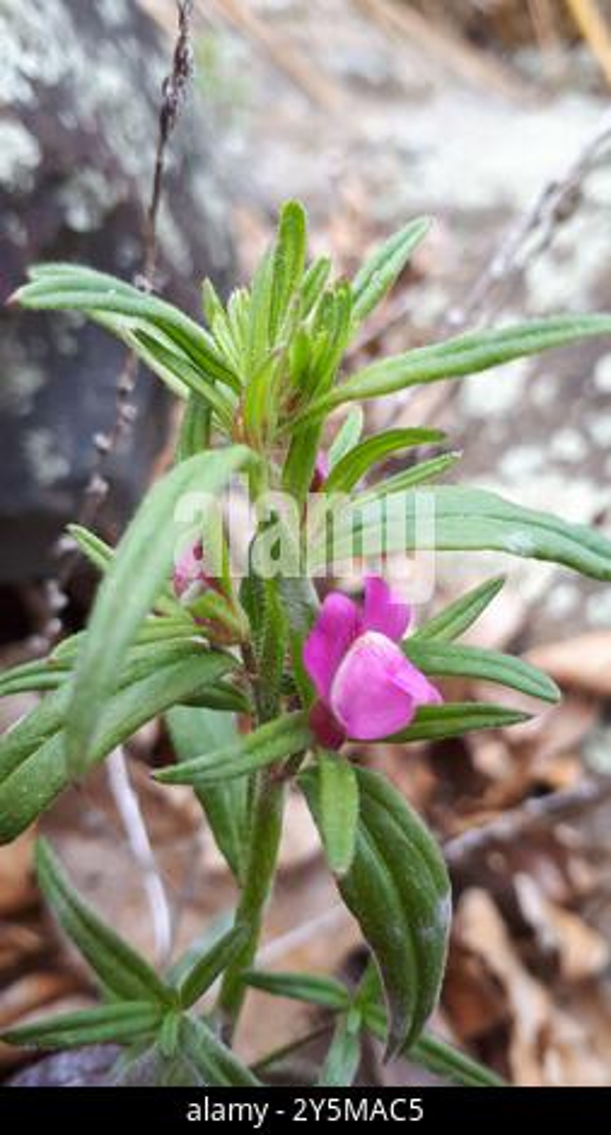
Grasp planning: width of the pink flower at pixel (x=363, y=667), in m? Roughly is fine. Looks like 0.01 m.
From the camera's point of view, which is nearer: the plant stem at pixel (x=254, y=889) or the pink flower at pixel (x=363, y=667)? The pink flower.
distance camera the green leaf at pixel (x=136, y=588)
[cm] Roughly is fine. Depth: 15 cm.
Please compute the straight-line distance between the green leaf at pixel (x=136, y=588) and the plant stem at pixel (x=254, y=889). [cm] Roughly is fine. Close to 6 cm.
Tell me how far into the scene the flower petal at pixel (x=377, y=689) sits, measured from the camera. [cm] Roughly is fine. Estimated at 18 cm.
